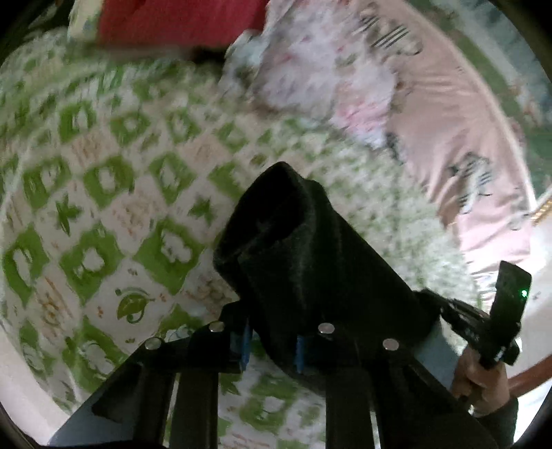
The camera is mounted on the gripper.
Find the bedsheet and give the pixel.
(x=103, y=193)
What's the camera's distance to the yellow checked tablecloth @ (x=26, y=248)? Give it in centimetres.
I don't see any yellow checked tablecloth in this image.
